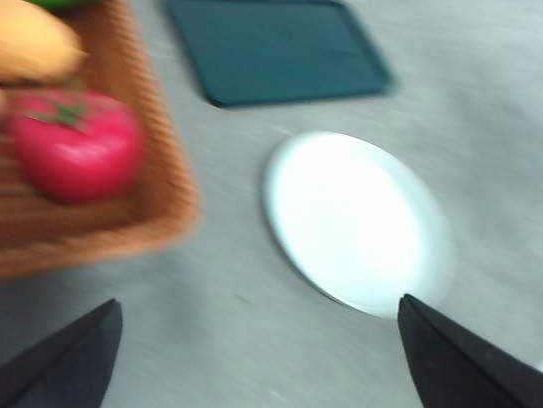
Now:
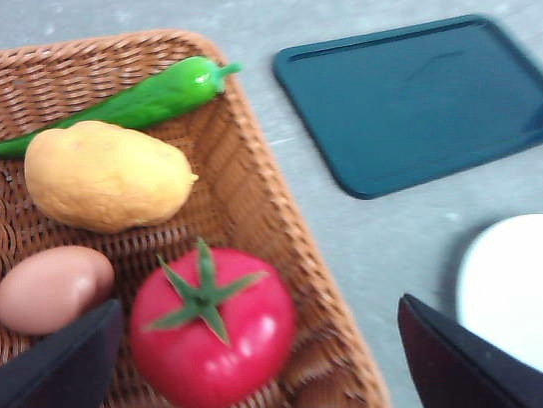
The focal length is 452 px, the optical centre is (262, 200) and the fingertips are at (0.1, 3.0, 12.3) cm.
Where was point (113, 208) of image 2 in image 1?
[7, 56]
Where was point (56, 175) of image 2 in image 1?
out of view
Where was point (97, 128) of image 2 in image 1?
out of view
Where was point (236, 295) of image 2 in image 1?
[98, 115]
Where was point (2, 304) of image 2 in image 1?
out of view
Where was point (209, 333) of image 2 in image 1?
[74, 132]
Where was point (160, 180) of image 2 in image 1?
[49, 44]
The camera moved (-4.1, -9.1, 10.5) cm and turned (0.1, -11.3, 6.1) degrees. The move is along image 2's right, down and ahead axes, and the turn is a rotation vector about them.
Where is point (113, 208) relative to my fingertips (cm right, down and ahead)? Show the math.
Match in image 1: (7, 56)
Lens distortion: small
With the camera's turn undone = (7, 56) rotated by (-0.1, 11.3, -6.1) degrees = (102, 90)
Shift in y = 90 − 208 = -118 px
Pixels from centre = 90 − 200 = -110 px
Depth = (focal length × move down − pixels from centre × move ahead) / shift = (452 × (-9.1) − (-110) × 10.5) / (-118) = (-4113.2 − (-1155)) / (-118) = -2958.2 / (-118) = 25.1 cm
Right of the camera = (x − centre x) × depth / focal length = (113 − 262) × 25.1 / 452 = -8.3 cm
Down from the camera = (y − centre y) × depth / focal length = (208 − 200) × 25.1 / 452 = 0.4 cm
From the fingertips = (right, down, depth) − fingertips = (-8.3, 0.4, 25.1) − (0.1, 3.0, 12.3) = (-8.4, -2.6, 12.8) cm
Is that point where the fingertips would close? no
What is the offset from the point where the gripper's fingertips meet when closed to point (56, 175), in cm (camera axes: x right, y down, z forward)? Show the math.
Match in image 1: out of view, so can't triangulate
Depth by eye ≈ 24.9 cm
Right of the camera = (x − centre x) × depth / focal length = (56 − 262) × 24.9 / 452 = -11.3 cm
Down from the camera = (y − centre y) × depth / focal length = (175 − 200) × 24.9 / 452 = -1.4 cm
From the fingertips = (right, down, depth) − fingertips = (-11.3, -1.4, 24.9) − (0.1, 3.0, 12.3) = (-11.4, -4.4, 12.6) cm
Is that point where the fingertips would close? no
